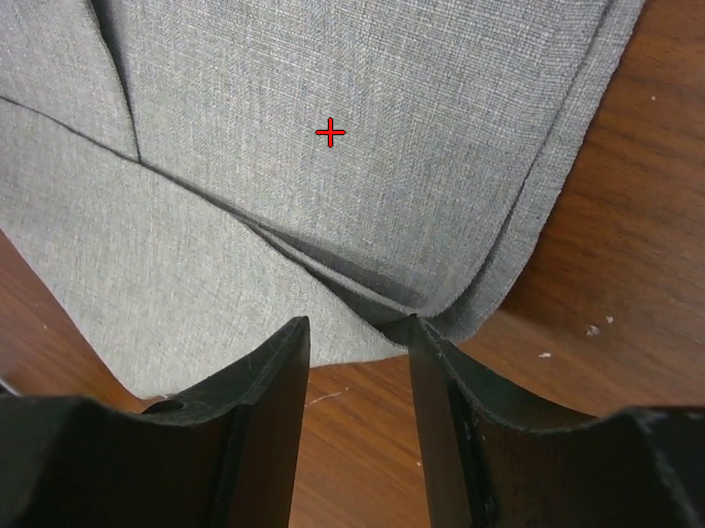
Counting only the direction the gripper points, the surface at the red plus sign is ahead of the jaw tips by 2.2 inches.
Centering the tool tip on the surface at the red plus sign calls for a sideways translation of 0.4 inches to the left.
